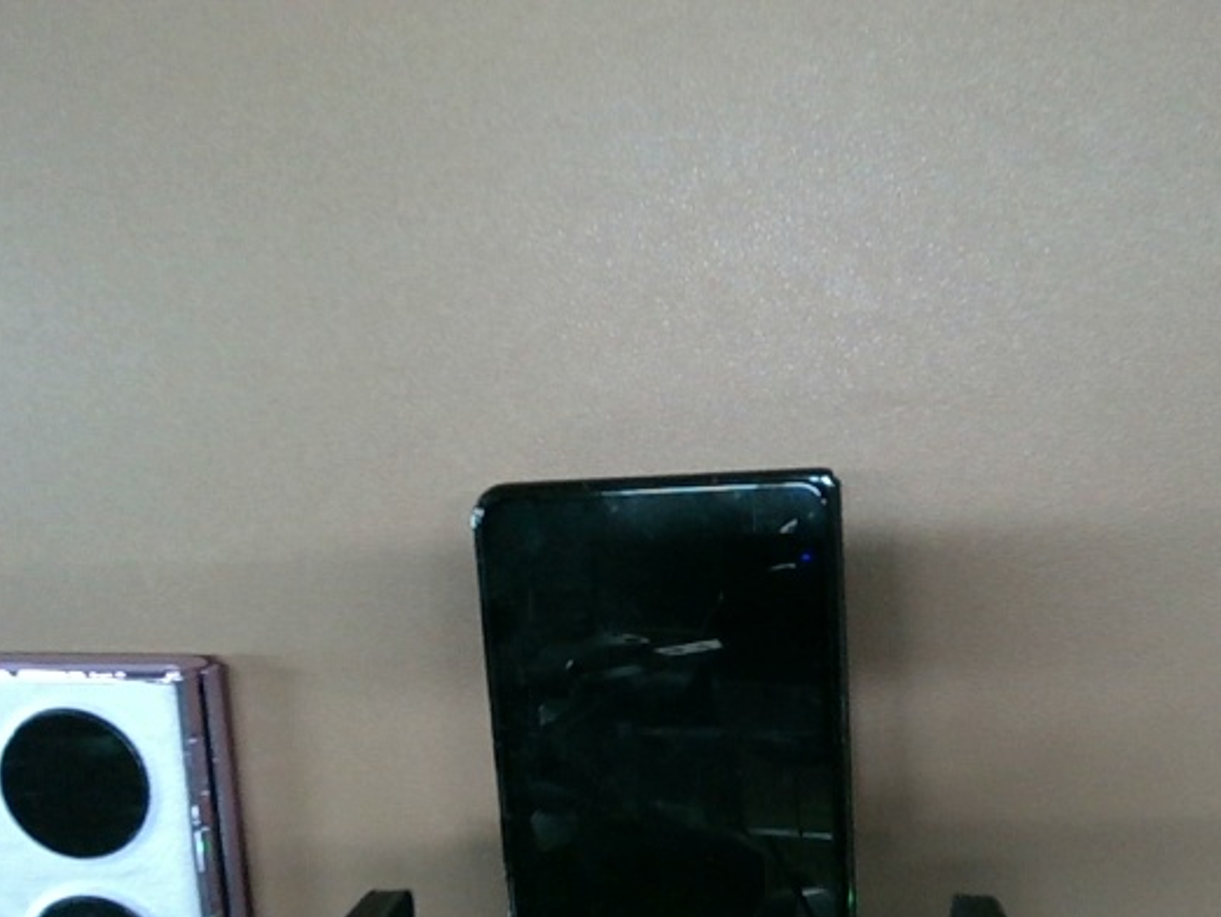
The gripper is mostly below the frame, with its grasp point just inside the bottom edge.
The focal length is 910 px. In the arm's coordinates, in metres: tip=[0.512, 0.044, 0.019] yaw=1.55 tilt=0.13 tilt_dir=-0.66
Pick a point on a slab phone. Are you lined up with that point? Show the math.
Slab phone: at (667, 796)
Where the gripper would land: (694, 877)
Gap right in the picture ≈ -0.004 m
Gap up in the picture ≈ 0.016 m
Picture right, in the arm's axes = (cos(yaw), sin(yaw)) = (cos(1.55), sin(1.55)) = (0.021, 1.000)
Picture up, in the arm's axes = (-sin(yaw), cos(yaw)) = (-1.000, 0.021)
Move = gap right × picture right + gap up × picture up = -0.004 × (0.021, 1.000) + 0.016 × (-1.000, 0.021) = (-0.016, -0.004) m
Goal = tip + move = (0.512, 0.044) + (-0.016, -0.004) = (0.496, 0.040) m
Length of the move = √((-0.016)² + (-0.004)²) = 0.016 m
Lined up (within 0.02 m)? 0.016 < 0.02, so yes
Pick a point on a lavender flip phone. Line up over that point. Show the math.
Lavender flip phone: at (104, 852)
Where the gripper would land: (694, 877)
Gap right in the picture ≈ -0.122 m
Gap up in the picture ≈ 0.002 m
Picture right, in the arm's axes = (cos(yaw), sin(yaw)) = (cos(1.55), sin(1.55)) = (0.021, 1.000)
Picture up, in the arm's axes = (-sin(yaw), cos(yaw)) = (-1.000, 0.021)
Move = gap right × picture right + gap up × picture up = -0.122 × (0.021, 1.000) + 0.002 × (-1.000, 0.021) = (-0.005, -0.122) m
Goal = tip + move = (0.512, 0.044) + (-0.005, -0.122) = (0.507, -0.078) m
Length of the move = √((-0.005)² + (-0.122)²) = 0.122 m
Lined up already (within 0.02 m)? 0.122 ≥ 0.02, so no
